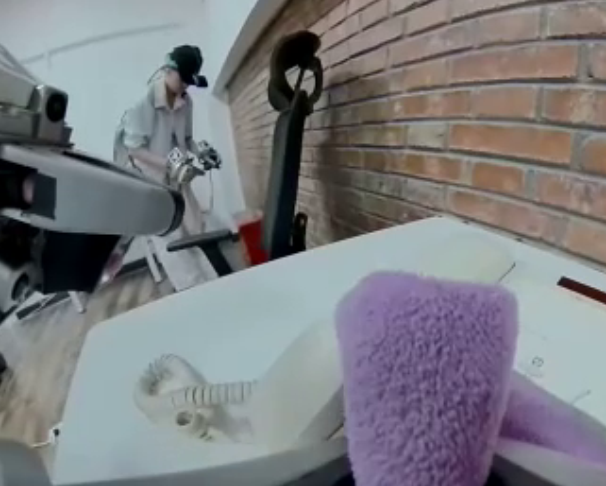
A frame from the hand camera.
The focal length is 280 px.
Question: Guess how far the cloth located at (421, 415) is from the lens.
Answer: roughly 0.048 meters

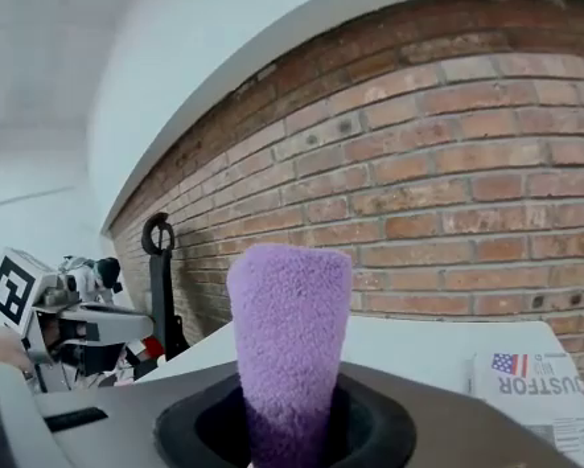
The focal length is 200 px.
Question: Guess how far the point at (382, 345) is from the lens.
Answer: roughly 0.345 meters

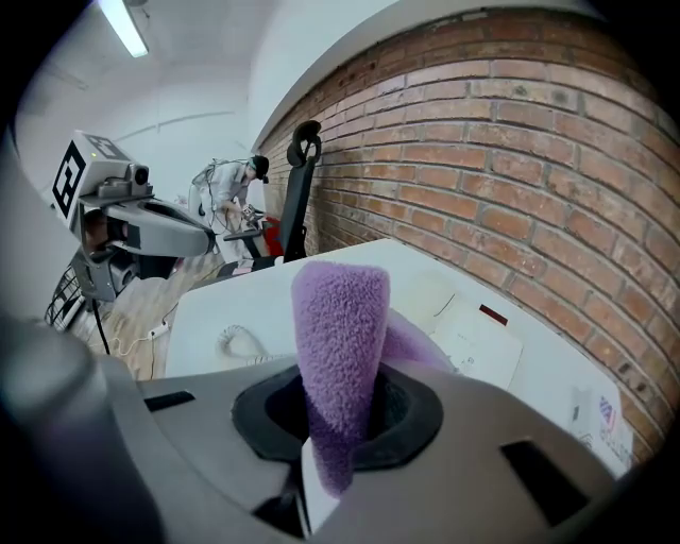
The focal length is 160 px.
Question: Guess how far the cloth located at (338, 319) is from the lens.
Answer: roughly 0.059 meters

